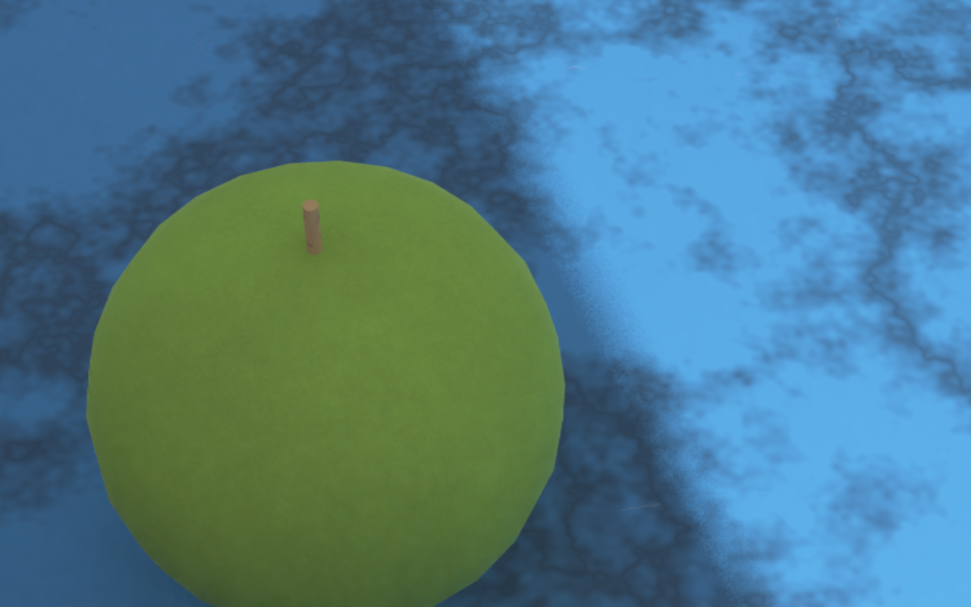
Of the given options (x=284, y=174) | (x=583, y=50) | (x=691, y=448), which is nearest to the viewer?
(x=284, y=174)

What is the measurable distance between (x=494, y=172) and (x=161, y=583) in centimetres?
12.4

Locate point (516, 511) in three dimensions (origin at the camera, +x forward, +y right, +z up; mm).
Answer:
(309, 5, -35)

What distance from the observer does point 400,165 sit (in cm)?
41.5

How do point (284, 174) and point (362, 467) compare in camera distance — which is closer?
point (362, 467)

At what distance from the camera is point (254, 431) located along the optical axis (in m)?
0.285

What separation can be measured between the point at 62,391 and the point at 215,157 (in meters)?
0.071

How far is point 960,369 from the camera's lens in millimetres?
378

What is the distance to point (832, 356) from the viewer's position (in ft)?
1.247

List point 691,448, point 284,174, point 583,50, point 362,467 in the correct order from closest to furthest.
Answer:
point 362,467 < point 284,174 < point 691,448 < point 583,50

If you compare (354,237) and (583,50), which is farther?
(583,50)

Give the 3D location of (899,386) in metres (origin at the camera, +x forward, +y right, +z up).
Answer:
(0.375, 0.084, -0.017)

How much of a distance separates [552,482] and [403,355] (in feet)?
0.264

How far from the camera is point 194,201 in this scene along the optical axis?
0.318 m

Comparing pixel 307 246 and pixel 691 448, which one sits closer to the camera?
pixel 307 246

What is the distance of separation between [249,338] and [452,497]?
41 mm

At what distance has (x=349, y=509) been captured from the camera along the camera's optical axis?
0.943ft

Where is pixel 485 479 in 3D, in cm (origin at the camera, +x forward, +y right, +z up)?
(29.6, 0.0, -2.8)

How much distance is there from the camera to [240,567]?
294mm

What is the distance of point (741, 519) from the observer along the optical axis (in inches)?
13.94

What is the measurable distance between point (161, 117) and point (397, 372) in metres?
0.159

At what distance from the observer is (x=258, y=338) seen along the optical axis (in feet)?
0.942
